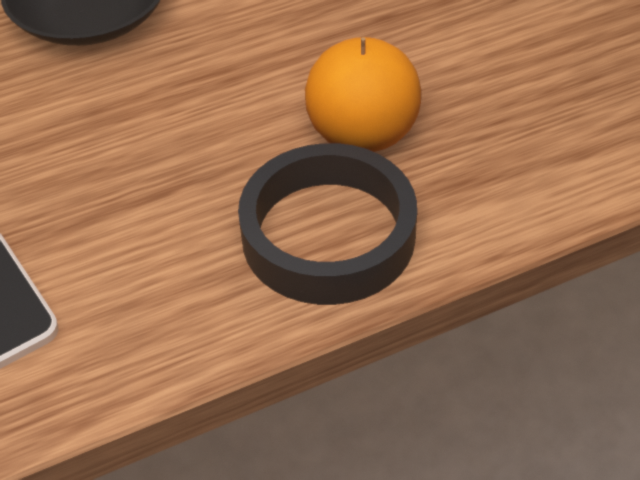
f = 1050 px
Let me know the depth of the point at (337,156).
A. 45.6 inches
B. 22.9 inches
B. 22.9 inches
Let me know the depth of the point at (394,143).
A. 10.8 inches
B. 23.6 inches
C. 16.0 inches
B. 23.6 inches
Let me know the depth of the point at (586,14).
A. 27.3 inches
B. 47.5 inches
C. 82.6 inches
D. 143.7 inches
A. 27.3 inches
Let me know the depth of the point at (30,282).
A. 21.7 inches
B. 12.4 inches
A. 21.7 inches
Let me know the depth of the point at (393,113).
A. 16.0 inches
B. 22.7 inches
B. 22.7 inches
Let me know the depth of the point at (390,333).
A. 21.3 inches
B. 164.0 inches
C. 83.1 inches
D. 42.1 inches
A. 21.3 inches
Let me know the depth of the point at (331,322).
A. 12.2 inches
B. 63.6 inches
C. 21.2 inches
D. 36.7 inches
C. 21.2 inches
